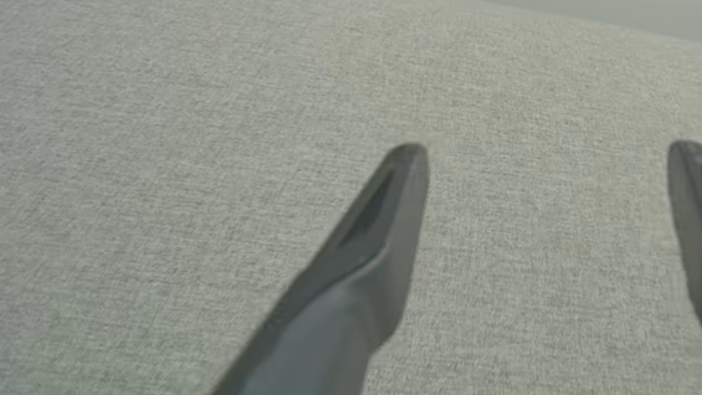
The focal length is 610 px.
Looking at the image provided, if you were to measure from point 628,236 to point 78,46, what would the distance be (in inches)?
10.11

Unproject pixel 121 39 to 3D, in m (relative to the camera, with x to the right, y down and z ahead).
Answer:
(-0.105, -0.075, 0.314)

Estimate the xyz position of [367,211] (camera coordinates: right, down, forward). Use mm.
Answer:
(2, 2, 93)

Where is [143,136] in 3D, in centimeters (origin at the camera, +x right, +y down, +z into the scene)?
(-7.8, -2.5, 26.5)

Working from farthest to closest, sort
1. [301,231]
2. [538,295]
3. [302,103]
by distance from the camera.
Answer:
[302,103], [301,231], [538,295]

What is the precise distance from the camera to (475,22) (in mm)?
356

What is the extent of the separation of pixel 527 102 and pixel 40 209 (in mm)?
199

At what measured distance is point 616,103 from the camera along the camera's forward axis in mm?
292

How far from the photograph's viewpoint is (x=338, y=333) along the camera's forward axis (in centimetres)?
7.7

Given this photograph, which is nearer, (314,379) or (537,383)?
(314,379)

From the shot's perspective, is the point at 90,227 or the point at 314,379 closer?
the point at 314,379

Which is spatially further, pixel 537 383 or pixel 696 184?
pixel 537 383

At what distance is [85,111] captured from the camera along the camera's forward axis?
274mm

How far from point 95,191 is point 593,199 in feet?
0.609

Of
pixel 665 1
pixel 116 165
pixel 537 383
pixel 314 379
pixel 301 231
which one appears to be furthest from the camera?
pixel 665 1

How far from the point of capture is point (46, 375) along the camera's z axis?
19.8cm

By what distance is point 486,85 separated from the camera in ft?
0.982

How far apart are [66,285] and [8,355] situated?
0.96 inches

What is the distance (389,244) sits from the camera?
8.7 cm

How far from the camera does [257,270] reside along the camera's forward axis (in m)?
0.220

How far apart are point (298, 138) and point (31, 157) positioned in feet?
0.303

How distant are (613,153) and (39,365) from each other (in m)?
0.220

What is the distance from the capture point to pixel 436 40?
33.1cm
